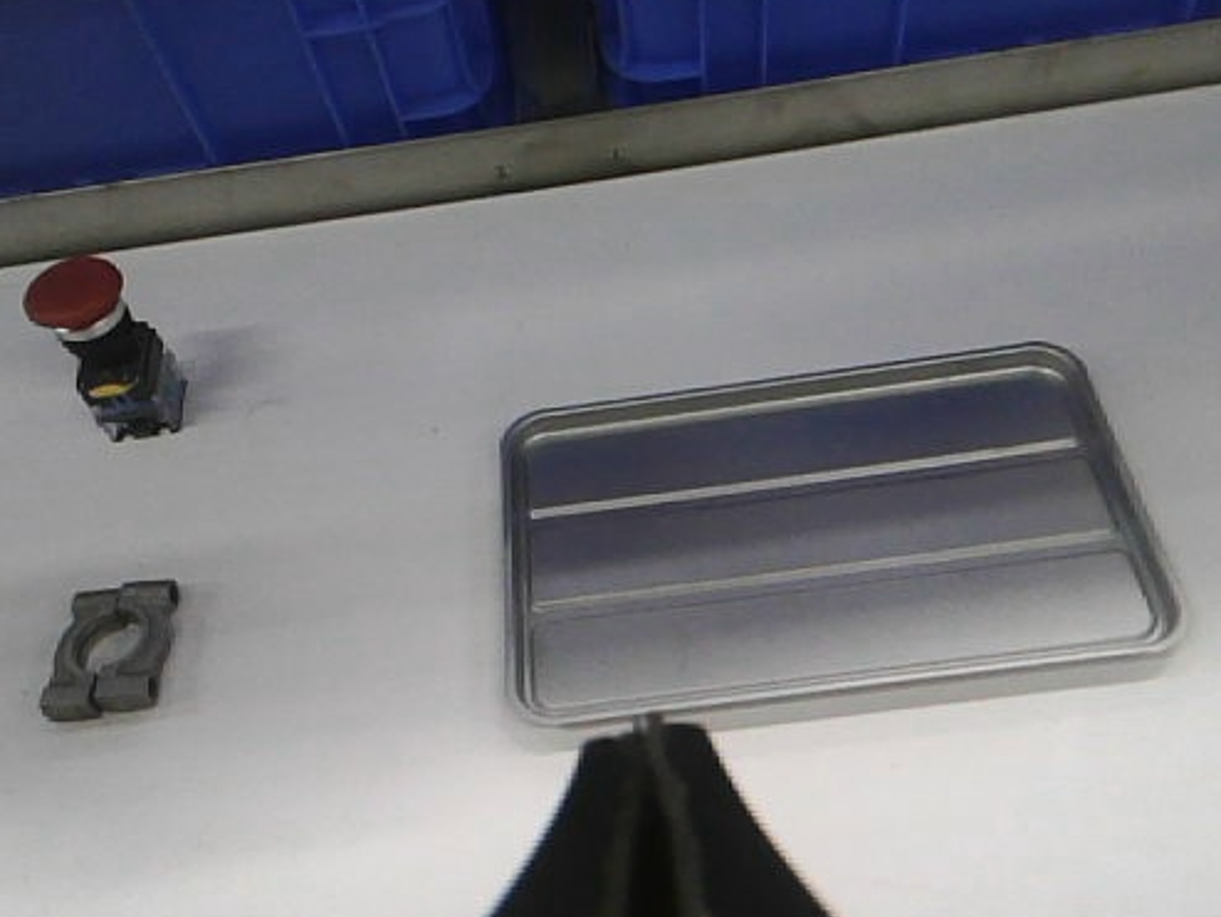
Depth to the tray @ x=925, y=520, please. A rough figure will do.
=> The depth is 45 centimeters.
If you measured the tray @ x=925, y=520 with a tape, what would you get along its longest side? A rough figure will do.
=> It comes to about 23 centimeters.
